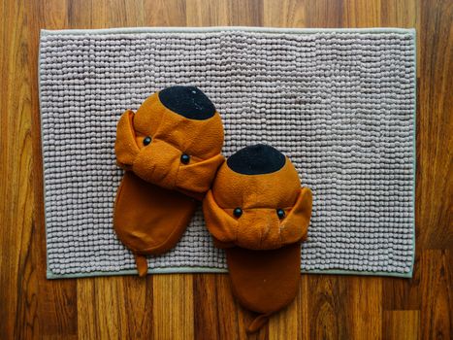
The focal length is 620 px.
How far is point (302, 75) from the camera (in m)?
1.03
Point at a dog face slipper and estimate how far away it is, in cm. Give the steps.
Location: (164, 168)
Opposite edges: (139, 273), (189, 86)
Apparent size = sqrt((189 - 139)**2 + (273 - 86)**2) = 194 px
True size ~ 29.7 cm
Distance from the camera = focal length * true size / apparent size = 620 * 29.7 / 194 = 94.9 cm
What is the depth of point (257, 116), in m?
1.02
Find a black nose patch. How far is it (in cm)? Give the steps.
Location: (256, 160)
Opposite edges: (227, 162), (285, 157)
Apparent size = sqrt((285 - 227)**2 + (162 - 157)**2) = 58 px
True size ~ 9.0 cm
Distance from the camera = focal length * true size / apparent size = 620 * 9.0 / 58 = 96.2 cm
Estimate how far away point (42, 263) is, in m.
1.04
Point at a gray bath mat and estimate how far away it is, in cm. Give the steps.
Location: (254, 103)
Opposite edges: (42, 132), (414, 138)
Apparent size = sqrt((414 - 42)**2 + (138 - 132)**2) = 372 px
True size ~ 61.6 cm
Distance from the camera = focal length * true size / apparent size = 620 * 61.6 / 372 = 102.7 cm
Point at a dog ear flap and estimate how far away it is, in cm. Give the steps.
Location: (126, 141)
Opposite edges: (125, 168), (127, 110)
Apparent size = sqrt((127 - 125)**2 + (168 - 110)**2) = 58 px
True size ~ 9.0 cm
Distance from the camera = focal length * true size / apparent size = 620 * 9.0 / 58 = 96.2 cm
